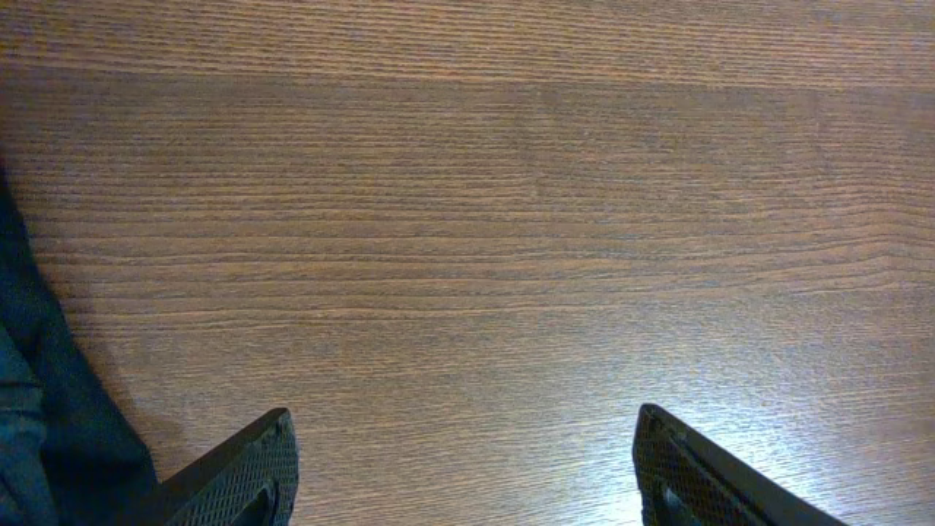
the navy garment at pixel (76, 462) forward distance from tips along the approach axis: 0.05 meters.
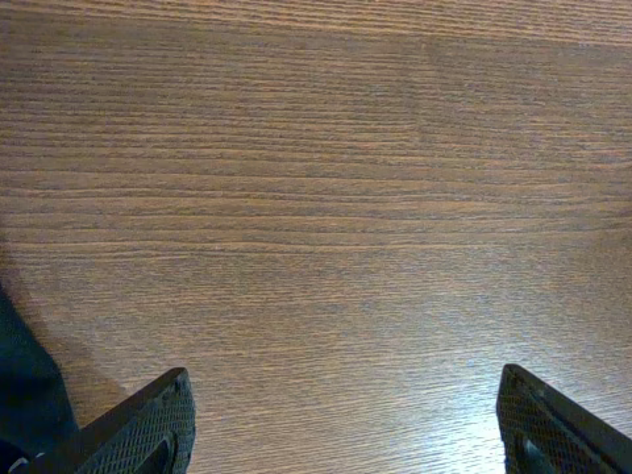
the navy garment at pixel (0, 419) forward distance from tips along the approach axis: 0.05 meters.
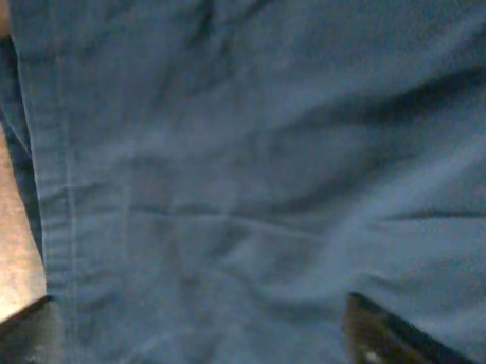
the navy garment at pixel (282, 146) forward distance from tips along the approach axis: 0.10 meters.
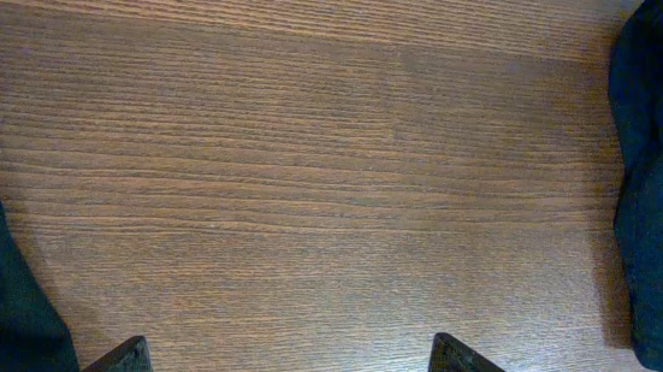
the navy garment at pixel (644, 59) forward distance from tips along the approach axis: 0.19 meters.
